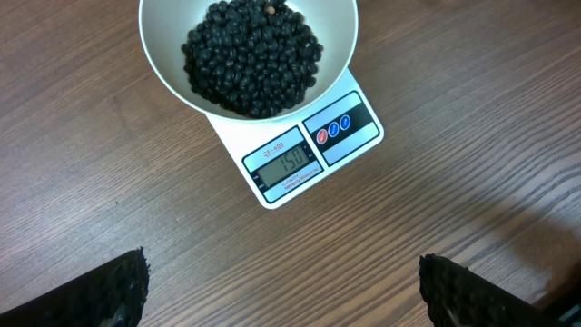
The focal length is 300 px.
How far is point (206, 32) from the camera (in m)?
0.271
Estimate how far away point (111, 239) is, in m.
0.304
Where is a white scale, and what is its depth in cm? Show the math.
Location: (289, 151)
Opposite edges: (237, 166), (361, 90)
Size in pixels = √((361 - 237)² + (166 - 90)²) = 145 px
Real size ≈ 15.2 cm
Depth = focal length × real size / size in pixels = 300 × 15.2 / 145 = 31.4 cm
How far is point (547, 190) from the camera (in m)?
0.343
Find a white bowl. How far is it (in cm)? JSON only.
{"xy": [170, 17], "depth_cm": 25.2}
